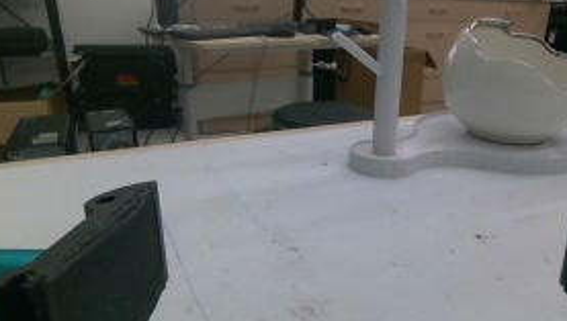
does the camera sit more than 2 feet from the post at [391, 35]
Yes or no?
no
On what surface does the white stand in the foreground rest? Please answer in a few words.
A white tabletop with marks
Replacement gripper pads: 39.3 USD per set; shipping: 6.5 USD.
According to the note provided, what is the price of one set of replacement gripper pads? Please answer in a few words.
39.3 USD per set
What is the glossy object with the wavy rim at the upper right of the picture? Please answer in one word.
Bowl
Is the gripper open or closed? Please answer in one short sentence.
The gripper is open.
